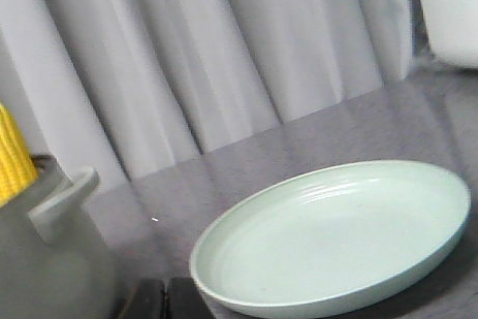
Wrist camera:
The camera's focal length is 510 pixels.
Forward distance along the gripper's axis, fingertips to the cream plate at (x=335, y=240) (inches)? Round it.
9 in

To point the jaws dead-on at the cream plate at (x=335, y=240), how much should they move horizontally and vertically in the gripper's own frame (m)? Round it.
0.13 m right, then 0.10 m down

